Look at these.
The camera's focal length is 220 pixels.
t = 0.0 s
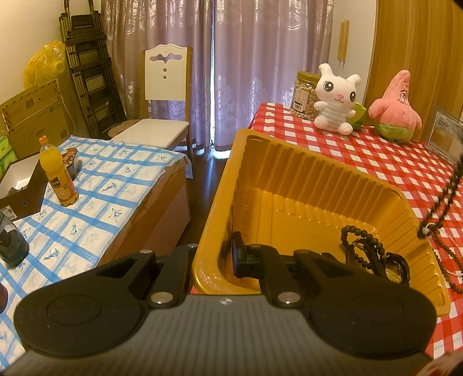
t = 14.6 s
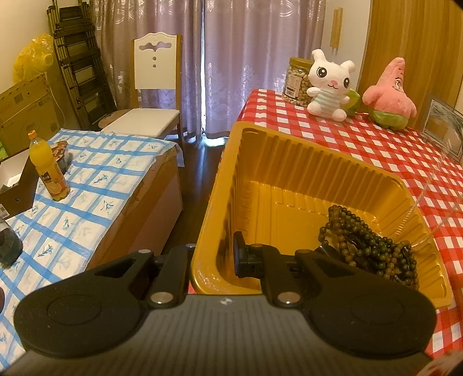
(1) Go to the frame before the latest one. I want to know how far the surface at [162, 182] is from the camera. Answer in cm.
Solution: The surface at [162, 182] sits about 83.3 centimetres away.
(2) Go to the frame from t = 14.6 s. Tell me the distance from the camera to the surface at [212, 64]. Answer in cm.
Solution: Roughly 138.5 centimetres.
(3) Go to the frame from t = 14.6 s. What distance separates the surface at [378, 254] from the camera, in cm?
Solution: 16.7 centimetres from the camera.
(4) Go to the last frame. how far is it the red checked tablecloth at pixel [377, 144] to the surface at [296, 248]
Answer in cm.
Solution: Roughly 44.9 centimetres in a straight line.
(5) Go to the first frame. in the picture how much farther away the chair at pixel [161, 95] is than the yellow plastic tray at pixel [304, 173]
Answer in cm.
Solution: The chair at pixel [161, 95] sits 107.5 centimetres further back.
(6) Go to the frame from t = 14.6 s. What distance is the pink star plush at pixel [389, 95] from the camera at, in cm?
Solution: I'd estimate 48.3 centimetres.
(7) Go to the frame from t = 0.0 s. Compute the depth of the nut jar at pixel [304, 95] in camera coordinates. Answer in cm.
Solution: The depth is 56.1 centimetres.
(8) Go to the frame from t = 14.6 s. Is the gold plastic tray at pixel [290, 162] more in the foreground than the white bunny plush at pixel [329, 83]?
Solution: yep
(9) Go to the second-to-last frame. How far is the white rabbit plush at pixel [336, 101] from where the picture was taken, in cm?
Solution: 49.0 centimetres or so.
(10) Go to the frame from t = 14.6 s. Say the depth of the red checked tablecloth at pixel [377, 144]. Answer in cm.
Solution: It's roughly 47.1 centimetres from the lens.
